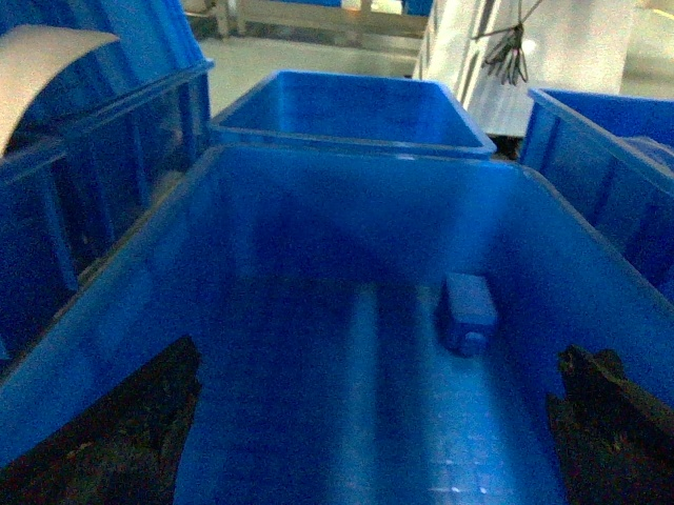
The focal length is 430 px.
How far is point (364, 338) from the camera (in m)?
0.426
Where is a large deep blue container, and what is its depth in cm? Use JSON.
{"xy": [331, 312], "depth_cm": 45.3}
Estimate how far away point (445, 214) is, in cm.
44.8
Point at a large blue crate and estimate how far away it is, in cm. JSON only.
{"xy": [326, 110], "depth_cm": 81.8}
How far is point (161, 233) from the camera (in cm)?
27.0
